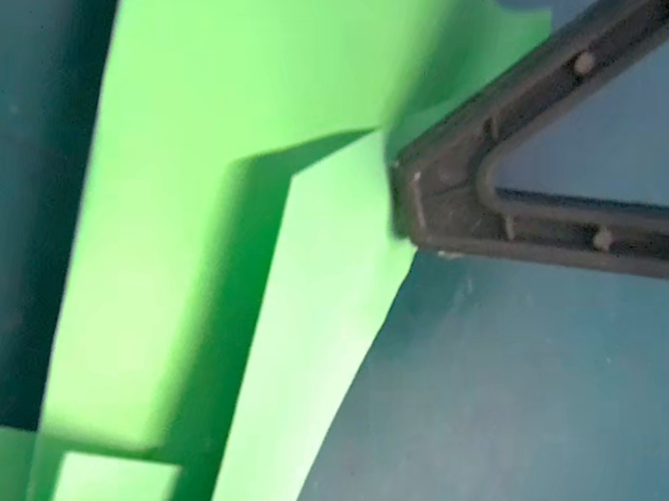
Of pixel [345, 320] and the paper plane at [190, 284], the one sitting further away is pixel [345, 320].
The vector from the paper plane at [190, 284] to pixel [417, 460] has a length of 2.3 inches.
The depth of pixel [193, 114] is 4.0 inches.
When pixel [245, 230] and pixel [427, 23] are compared by distance to the camera, the closer is pixel [245, 230].
The distance from the camera to pixel [417, 460] comes out to 5.0 inches.
The z-distance from the camera to pixel [39, 208] is 3.4 inches.
Judging by eye, pixel [158, 50] is 4.0 inches from the camera.
